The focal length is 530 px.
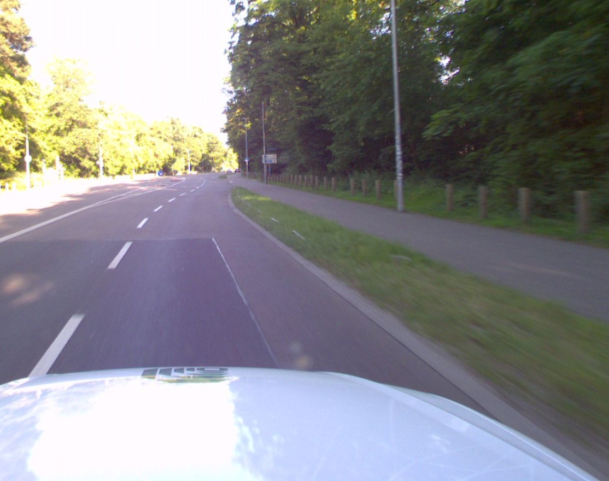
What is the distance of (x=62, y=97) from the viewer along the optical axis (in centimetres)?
6189

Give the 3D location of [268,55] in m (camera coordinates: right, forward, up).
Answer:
(-2.50, 34.80, 12.23)

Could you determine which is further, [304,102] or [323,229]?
[304,102]

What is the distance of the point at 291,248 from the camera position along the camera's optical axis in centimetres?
1069

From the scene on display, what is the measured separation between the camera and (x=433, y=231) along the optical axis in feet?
41.8

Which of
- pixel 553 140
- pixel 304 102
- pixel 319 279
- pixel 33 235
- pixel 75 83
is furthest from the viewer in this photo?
pixel 75 83

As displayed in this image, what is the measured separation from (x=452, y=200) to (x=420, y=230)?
17.8 ft

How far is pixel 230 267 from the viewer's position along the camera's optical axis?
8475mm

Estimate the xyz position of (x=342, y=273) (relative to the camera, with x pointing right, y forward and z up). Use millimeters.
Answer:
(444, 8107, -432)

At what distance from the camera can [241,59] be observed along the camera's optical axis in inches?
1339

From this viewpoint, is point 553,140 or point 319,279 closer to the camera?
point 319,279

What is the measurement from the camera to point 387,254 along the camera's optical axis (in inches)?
355

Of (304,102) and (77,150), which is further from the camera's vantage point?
(77,150)

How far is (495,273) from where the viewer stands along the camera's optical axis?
26.9 ft

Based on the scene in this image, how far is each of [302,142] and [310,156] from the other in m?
1.19

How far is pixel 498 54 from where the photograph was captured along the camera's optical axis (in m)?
15.7

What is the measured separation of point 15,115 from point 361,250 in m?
39.0

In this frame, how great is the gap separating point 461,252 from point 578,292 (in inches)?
114

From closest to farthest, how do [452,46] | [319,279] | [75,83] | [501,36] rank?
1. [319,279]
2. [501,36]
3. [452,46]
4. [75,83]

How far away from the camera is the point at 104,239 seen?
450 inches

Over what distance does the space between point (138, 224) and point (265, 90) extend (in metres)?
25.0

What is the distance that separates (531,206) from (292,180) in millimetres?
25152

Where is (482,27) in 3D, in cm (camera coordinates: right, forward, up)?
(475, 1563, 588)
